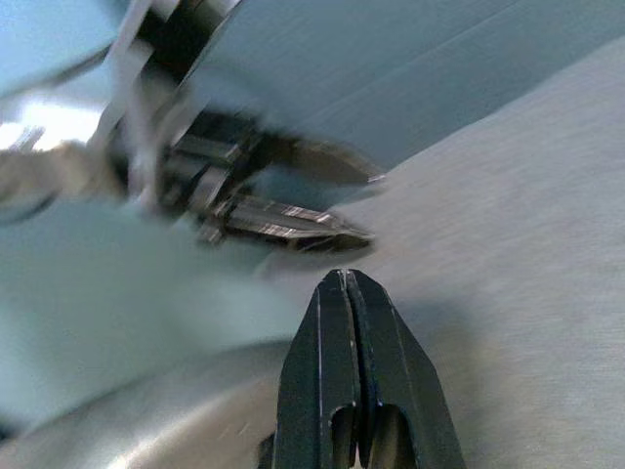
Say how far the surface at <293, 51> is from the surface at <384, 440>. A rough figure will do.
roughly 0.26 metres
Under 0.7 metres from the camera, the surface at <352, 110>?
yes
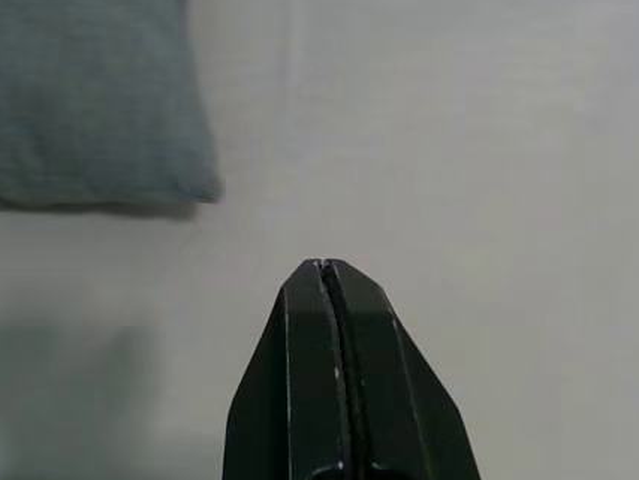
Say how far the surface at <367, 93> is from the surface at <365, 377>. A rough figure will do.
roughly 0.31 metres
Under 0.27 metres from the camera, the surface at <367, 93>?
no
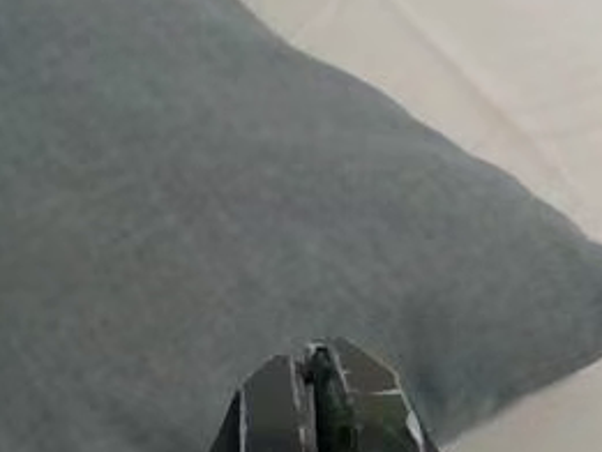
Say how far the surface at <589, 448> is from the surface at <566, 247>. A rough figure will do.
roughly 0.08 metres
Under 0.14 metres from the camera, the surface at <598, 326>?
no
